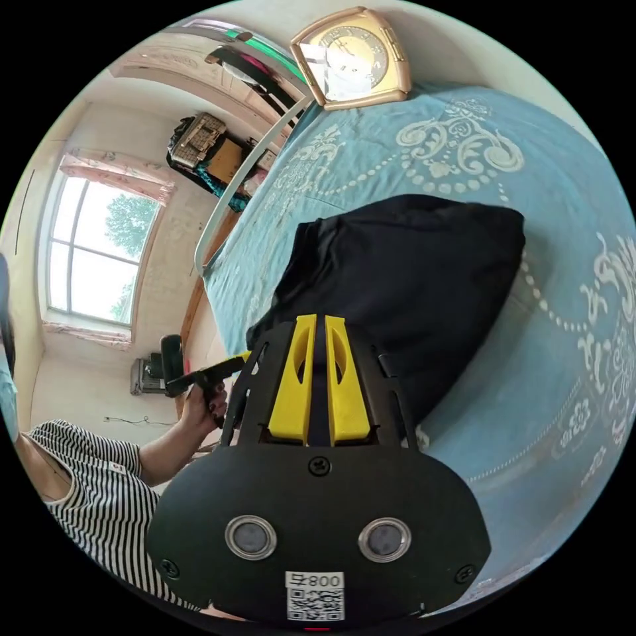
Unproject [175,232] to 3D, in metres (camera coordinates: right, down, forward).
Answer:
(-2.300, -1.426, 2.188)

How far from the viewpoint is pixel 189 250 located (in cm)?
250.5

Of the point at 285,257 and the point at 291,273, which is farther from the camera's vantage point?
the point at 285,257

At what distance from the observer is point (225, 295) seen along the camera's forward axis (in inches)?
24.75

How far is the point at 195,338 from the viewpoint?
3078 mm

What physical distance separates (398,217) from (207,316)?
10.715 ft

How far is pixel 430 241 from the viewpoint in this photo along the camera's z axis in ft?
0.705

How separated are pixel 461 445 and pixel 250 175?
256.5 centimetres

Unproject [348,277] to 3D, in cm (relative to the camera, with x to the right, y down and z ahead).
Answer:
(4.6, -7.3, 29.5)

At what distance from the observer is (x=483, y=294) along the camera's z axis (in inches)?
6.63

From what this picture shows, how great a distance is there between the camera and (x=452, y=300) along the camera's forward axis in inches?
7.57

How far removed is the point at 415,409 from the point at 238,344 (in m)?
0.472

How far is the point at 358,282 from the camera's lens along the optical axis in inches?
11.14

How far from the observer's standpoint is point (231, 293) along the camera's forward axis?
597mm

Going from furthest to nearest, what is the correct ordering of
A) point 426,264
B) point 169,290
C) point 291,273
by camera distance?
point 169,290 → point 291,273 → point 426,264

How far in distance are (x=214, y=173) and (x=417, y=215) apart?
2500 millimetres

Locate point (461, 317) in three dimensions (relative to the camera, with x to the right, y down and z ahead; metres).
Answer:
(0.167, -0.007, 0.183)

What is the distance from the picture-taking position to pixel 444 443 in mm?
172

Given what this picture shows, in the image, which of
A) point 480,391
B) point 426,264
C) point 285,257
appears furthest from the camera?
point 285,257

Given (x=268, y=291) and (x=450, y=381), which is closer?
(x=450, y=381)

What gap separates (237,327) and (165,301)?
341.6cm

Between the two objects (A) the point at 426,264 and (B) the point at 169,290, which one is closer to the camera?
(A) the point at 426,264

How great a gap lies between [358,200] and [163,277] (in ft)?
11.599
